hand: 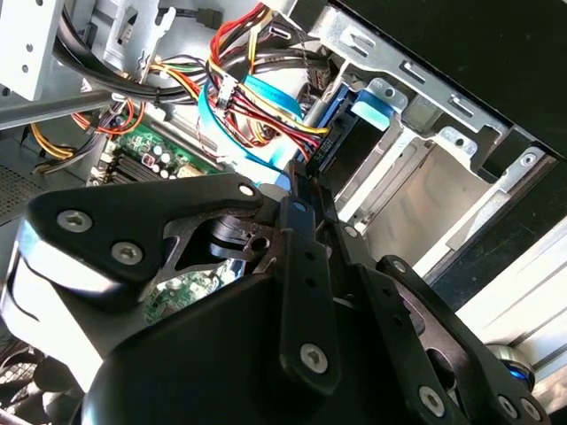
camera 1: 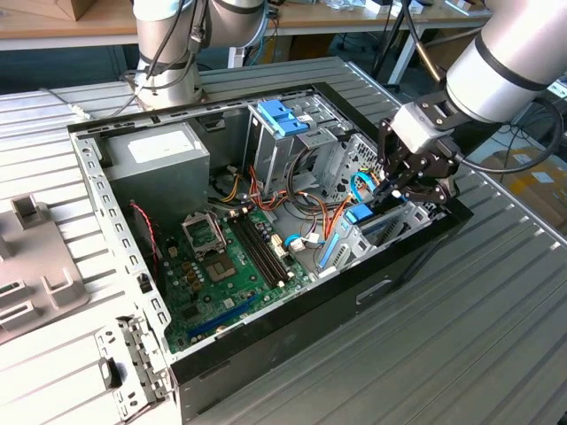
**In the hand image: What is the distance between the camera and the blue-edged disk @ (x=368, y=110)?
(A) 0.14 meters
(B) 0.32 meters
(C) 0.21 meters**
A

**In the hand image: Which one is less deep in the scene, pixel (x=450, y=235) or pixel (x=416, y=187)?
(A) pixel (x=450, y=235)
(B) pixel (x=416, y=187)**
A

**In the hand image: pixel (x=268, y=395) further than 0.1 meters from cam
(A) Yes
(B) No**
B

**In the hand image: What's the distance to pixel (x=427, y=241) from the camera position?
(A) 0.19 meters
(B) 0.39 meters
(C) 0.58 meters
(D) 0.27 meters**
A

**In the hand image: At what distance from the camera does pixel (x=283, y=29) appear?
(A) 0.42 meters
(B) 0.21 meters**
B

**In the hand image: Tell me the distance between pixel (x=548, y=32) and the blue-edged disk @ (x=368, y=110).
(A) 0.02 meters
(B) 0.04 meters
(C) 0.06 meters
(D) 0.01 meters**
C

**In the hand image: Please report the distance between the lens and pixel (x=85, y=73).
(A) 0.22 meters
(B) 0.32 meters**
A

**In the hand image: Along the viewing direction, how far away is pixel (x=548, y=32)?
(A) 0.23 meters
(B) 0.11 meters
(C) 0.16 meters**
B

